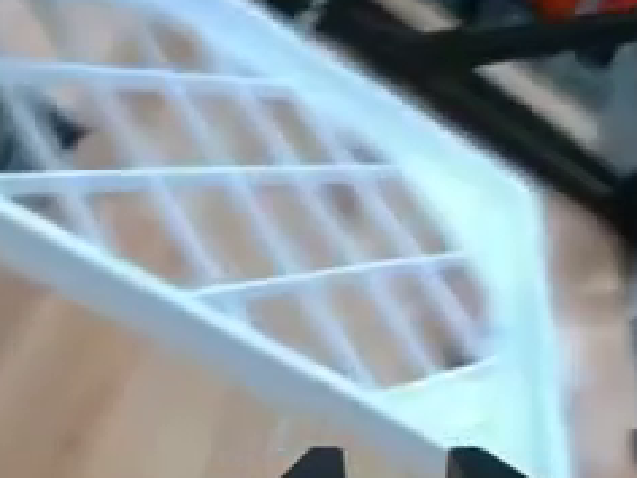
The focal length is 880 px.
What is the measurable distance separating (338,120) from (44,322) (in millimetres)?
153

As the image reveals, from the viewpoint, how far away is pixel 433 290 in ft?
0.828

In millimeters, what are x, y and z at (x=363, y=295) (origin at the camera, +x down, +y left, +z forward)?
(15, -12, 232)

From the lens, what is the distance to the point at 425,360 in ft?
0.743

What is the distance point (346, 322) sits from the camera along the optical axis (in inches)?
8.83

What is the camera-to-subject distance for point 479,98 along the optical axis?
2.346 ft

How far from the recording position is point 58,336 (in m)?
0.350

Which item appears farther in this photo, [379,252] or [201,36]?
[201,36]

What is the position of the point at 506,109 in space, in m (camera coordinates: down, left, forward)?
(-0.104, -0.154, 0.733)

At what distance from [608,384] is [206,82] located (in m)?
0.404

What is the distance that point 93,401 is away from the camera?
338 mm

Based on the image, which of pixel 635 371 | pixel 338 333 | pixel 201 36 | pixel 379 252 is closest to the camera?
pixel 338 333

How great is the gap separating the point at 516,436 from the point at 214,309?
0.086 metres

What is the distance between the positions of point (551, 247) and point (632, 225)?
4.44 inches

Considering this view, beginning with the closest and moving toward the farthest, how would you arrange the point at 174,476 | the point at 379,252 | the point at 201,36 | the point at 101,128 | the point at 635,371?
the point at 379,252 < the point at 201,36 < the point at 174,476 < the point at 101,128 < the point at 635,371

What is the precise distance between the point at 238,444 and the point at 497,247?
147 millimetres

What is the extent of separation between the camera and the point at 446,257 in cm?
26.5

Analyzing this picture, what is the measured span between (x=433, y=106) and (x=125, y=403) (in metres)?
0.424

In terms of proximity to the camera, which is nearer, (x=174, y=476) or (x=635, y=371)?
(x=174, y=476)

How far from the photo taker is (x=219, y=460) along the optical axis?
35.2 cm

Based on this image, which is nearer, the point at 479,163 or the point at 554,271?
the point at 479,163

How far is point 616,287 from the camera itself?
66.6 centimetres

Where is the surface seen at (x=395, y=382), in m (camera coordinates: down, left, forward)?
(0.036, -0.019, 0.214)
